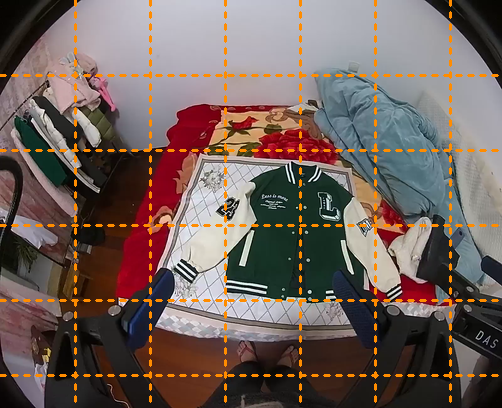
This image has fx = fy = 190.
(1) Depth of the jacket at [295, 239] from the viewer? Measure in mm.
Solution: 761 mm.
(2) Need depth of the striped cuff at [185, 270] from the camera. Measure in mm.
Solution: 706 mm.
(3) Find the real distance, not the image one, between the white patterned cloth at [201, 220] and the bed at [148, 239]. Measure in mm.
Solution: 272 mm.
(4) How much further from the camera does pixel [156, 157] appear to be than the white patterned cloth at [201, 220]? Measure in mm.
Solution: 961 mm.
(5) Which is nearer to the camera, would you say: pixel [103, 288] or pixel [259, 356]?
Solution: Pixel [259, 356].
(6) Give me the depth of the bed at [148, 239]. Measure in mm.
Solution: 783 mm.
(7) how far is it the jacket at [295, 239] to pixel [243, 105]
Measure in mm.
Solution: 1151 mm.
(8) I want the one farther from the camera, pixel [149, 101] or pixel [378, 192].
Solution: Pixel [149, 101].
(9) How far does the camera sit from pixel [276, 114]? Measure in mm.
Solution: 1242 mm.
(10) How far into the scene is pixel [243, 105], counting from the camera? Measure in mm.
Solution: 1352 mm.
